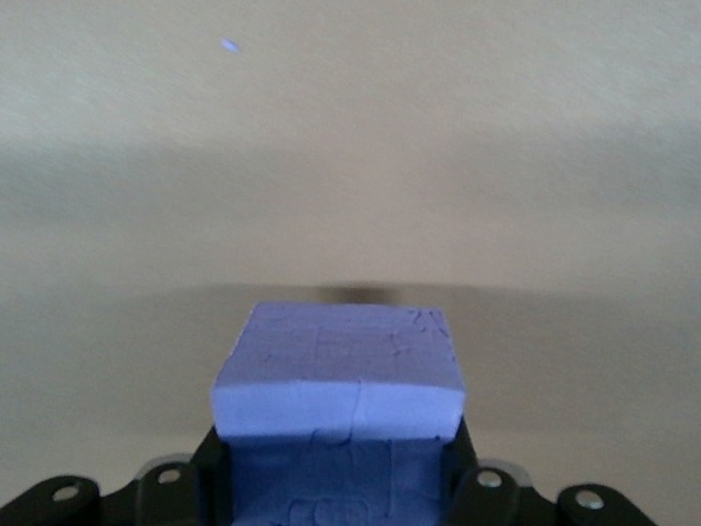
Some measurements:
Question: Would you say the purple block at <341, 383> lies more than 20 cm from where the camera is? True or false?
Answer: false

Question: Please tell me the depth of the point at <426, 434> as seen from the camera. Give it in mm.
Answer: 131 mm

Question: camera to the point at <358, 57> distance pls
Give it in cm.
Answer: 20.1 cm

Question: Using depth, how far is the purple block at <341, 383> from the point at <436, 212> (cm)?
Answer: 10.3 cm

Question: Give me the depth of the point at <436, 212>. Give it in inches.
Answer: 8.4 in

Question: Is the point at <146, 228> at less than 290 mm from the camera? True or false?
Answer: true

